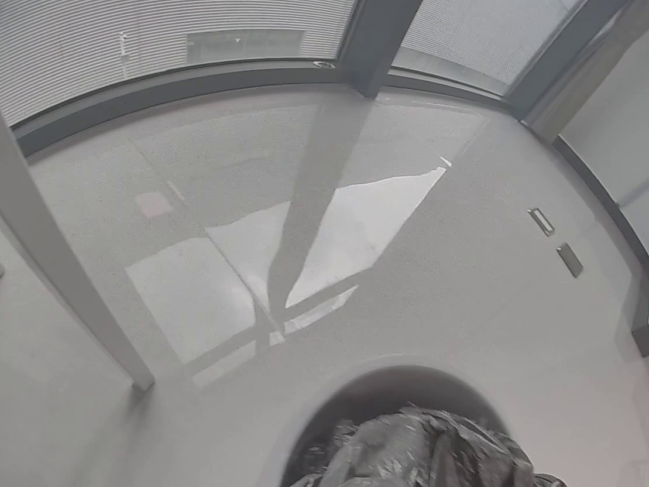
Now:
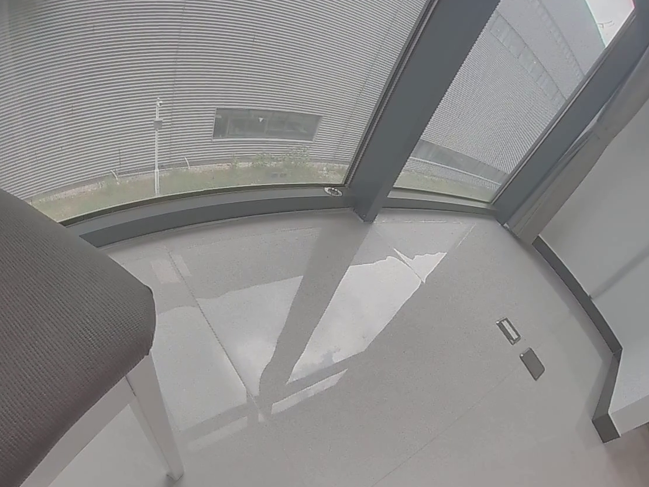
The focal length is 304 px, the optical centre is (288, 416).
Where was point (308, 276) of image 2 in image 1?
[305, 148]
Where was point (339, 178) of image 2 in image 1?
[330, 53]
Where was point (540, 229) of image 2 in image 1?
[560, 128]
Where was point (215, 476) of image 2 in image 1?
[200, 381]
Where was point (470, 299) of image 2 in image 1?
[496, 187]
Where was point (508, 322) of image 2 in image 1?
[539, 212]
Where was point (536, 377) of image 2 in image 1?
[575, 274]
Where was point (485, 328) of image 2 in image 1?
[516, 218]
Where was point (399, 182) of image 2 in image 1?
[402, 64]
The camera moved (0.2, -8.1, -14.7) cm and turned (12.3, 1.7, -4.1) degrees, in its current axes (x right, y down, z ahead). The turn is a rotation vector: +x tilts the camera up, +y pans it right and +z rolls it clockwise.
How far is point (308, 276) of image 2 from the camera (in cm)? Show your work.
Match in image 1: (305, 148)
Lens distortion: too large to triangulate
Depth ≈ 84.0 cm
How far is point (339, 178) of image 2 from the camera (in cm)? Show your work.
Match in image 1: (330, 53)
Lens distortion: too large to triangulate
Depth ≈ 100.0 cm
